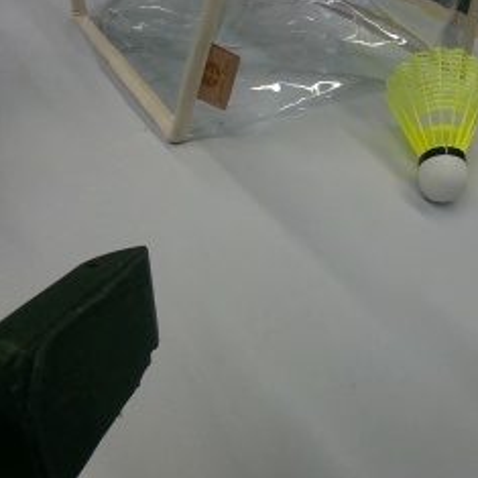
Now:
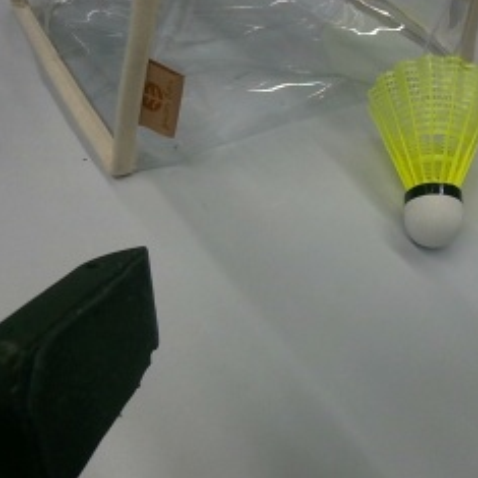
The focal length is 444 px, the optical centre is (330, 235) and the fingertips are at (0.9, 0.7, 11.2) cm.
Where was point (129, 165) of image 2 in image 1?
[185, 133]
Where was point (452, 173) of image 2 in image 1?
[458, 140]
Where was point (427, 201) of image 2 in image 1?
[438, 161]
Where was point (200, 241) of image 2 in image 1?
[248, 193]
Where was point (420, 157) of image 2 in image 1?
[431, 128]
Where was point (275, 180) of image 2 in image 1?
[308, 150]
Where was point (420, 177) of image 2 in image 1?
[431, 143]
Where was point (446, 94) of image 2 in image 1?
[452, 78]
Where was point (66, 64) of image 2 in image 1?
[125, 57]
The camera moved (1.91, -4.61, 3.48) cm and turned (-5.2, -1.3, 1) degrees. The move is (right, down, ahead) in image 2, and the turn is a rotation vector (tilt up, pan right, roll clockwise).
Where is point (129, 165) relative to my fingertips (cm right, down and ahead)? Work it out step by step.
Same point in image 1: (185, 133)
Lens distortion: small
Without the rotation = (185, 133) rotated by (5.2, 1.3, -1) degrees = (190, 93)
Shift in y = 93 - 165 = -72 px
Pixels from centre = 93 - 235 = -142 px
Depth = (focal length * move down - pixels from centre * move ahead) / shift = (444 * (-4.61) - (-142) * 3.48) / (-72) = (-2046.84 - (-494.16)) / (-72) = -1552.68 / (-72) = 21.6 cm
Right of the camera = (x - centre x) * depth / focal length = (129 - 330) * 21.6 / 444 = -9.8 cm
Down from the camera = (y - centre y) * depth / focal length = (165 - 235) * 21.6 / 444 = -3.4 cm
Offset = (right, down, depth) - fingertips = (-9.8, -3.4, 21.6) - (0.9, 0.7, 11.2) = (-10.7, -4.1, 10.4) cm
Between the fingers? no
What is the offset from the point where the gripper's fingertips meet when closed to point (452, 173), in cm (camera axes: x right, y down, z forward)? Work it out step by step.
Same point in image 1: (458, 140)
Lens distortion: small
Without the rotation = (458, 140) rotated by (5.2, 1.3, -1) degrees = (470, 94)
Shift in y = 94 - 173 = -79 px
Pixels from centre = 94 - 235 = -141 px
Depth = (focal length * move down - pixels from centre * move ahead) / shift = (444 * (-4.61) - (-141) * 3.48) / (-79) = (-2046.84 - (-490.68)) / (-79) = -1556.16 / (-79) = 19.7 cm
Right of the camera = (x - centre x) * depth / focal length = (452 - 330) * 19.7 / 444 = 5.4 cm
Down from the camera = (y - centre y) * depth / focal length = (173 - 235) * 19.7 / 444 = -2.8 cm
Offset = (right, down, depth) - fingertips = (5.4, -2.8, 19.7) - (0.9, 0.7, 11.2) = (4.5, -3.5, 8.5) cm
Between the fingers? no
